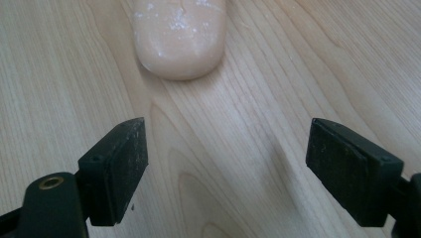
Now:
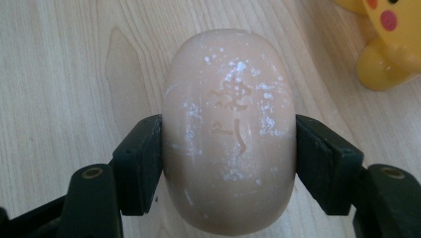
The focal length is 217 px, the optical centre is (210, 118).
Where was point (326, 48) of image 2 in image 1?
out of view
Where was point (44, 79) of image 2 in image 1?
[33, 15]
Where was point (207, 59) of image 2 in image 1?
out of view
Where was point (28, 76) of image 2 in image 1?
[19, 15]
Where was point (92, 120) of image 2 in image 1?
[80, 36]
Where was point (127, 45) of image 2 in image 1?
out of view
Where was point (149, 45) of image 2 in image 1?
out of view
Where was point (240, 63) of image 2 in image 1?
out of view
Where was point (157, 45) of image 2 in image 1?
out of view
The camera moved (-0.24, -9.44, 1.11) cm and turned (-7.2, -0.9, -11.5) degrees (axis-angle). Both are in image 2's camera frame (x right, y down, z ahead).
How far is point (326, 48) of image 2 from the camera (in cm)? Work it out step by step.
Same point in image 1: out of view, so can't triangulate
Depth by eye ≈ 14.1 cm
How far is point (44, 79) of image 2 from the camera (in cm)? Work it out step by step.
Same point in image 1: (33, 15)
Lens distortion: small
Corrected for the turn = (33, 15) rotated by (7.2, 0.9, 11.5) degrees = (53, -56)
Parallax in y = -56 − 79 = -135 px
Pixels from centre = -56 − 118 = -174 px
Depth = (focal length × move down − pixels from centre × move ahead) / parallax = (217 × (-9.44) − (-174) × 1.11) / (-135) = (-2048.48 − (-193.14)) / (-135) = -1855.34 / (-135) = 13.7 cm
